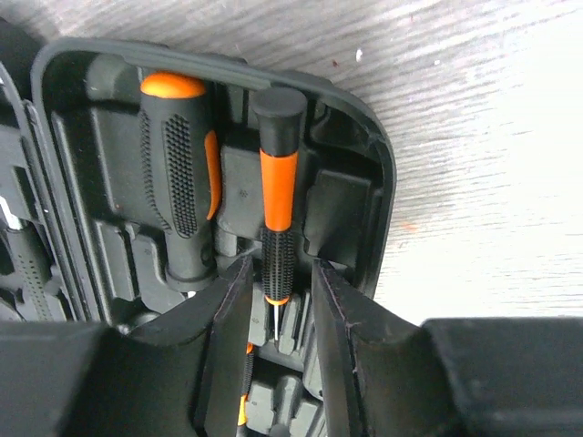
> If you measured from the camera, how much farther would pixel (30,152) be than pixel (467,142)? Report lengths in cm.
~3.2 centimeters
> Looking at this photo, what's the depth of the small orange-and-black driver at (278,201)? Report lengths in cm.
~11.5 centimeters
